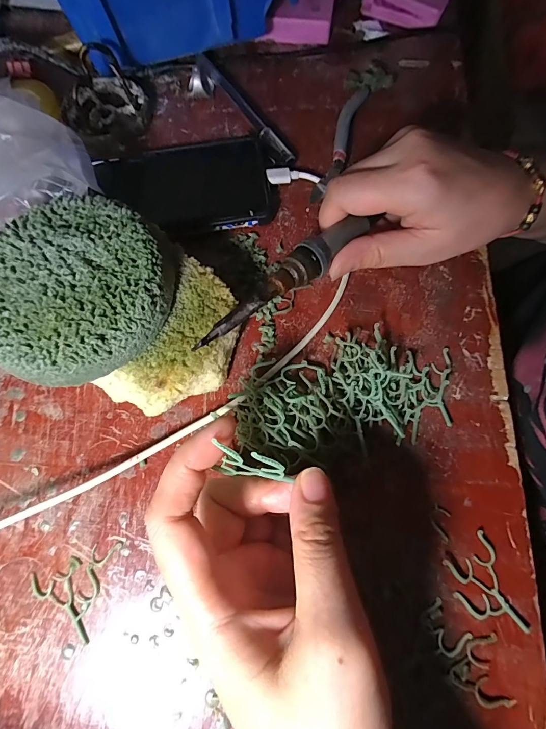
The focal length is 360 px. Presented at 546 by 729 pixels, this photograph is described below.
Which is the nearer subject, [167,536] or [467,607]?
[167,536]

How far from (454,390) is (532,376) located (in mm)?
60

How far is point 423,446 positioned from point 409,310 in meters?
0.09

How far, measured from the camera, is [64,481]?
213 millimetres

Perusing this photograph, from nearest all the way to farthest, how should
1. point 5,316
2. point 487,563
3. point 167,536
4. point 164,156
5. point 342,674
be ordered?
point 342,674 → point 167,536 → point 5,316 → point 487,563 → point 164,156

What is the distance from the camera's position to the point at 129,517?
0.21 meters

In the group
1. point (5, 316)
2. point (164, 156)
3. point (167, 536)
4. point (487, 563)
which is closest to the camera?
point (167, 536)

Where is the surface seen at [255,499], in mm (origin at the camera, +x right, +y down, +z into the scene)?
(-8, 61, 166)

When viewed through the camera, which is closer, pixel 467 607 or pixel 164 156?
pixel 467 607

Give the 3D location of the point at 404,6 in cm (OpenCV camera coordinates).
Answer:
(11.3, -30.8, 30.4)

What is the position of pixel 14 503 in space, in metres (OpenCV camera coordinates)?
(-0.150, 0.080, 0.211)

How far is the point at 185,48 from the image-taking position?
291mm

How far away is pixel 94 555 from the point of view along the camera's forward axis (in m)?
0.20

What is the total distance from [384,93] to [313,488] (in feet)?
1.05

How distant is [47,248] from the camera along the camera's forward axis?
0.18 meters

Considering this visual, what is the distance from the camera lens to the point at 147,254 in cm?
18.1

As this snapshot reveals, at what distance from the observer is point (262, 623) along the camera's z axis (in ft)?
0.43

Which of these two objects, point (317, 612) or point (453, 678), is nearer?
point (317, 612)

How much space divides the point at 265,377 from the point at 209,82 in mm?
257

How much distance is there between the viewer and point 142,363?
19.0 centimetres

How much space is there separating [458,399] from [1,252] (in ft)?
0.89

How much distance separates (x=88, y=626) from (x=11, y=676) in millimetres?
43

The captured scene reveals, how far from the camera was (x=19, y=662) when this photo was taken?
0.622 feet
